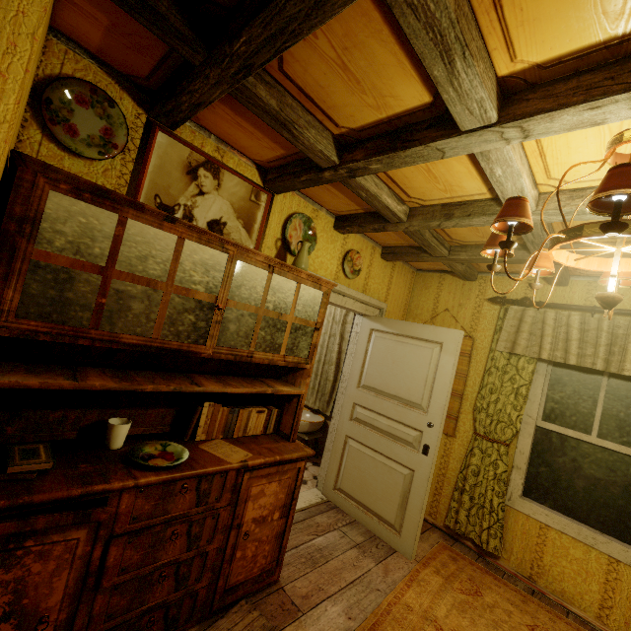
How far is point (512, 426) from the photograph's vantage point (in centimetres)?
310

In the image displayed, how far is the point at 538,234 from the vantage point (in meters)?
2.16

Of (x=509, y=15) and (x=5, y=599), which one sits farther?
(x=5, y=599)

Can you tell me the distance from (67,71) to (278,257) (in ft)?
5.18

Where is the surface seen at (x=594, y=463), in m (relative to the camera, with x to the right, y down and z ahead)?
(2.48, 1.32, 2.81)

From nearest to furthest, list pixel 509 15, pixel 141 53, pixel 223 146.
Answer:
1. pixel 509 15
2. pixel 141 53
3. pixel 223 146

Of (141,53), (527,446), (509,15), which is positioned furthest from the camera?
(527,446)

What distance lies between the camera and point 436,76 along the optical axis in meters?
1.14

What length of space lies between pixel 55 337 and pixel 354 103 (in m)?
1.70

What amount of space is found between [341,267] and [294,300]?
114cm

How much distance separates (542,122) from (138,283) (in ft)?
5.96

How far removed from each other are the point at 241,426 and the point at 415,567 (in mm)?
2043

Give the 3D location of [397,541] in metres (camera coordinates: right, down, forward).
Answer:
(0.76, 2.08, 2.89)

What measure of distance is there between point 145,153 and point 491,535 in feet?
13.9

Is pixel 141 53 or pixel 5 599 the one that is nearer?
pixel 5 599

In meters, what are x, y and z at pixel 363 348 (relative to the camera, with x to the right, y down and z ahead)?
(0.54, 0.37, 3.56)

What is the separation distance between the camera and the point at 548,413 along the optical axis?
3.09 m

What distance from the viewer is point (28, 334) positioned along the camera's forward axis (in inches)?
49.1

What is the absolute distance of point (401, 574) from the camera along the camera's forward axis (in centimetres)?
264

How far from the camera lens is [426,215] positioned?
7.77 feet

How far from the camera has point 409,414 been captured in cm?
305

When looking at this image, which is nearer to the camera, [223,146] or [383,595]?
[223,146]

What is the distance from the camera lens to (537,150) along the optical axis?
5.05ft
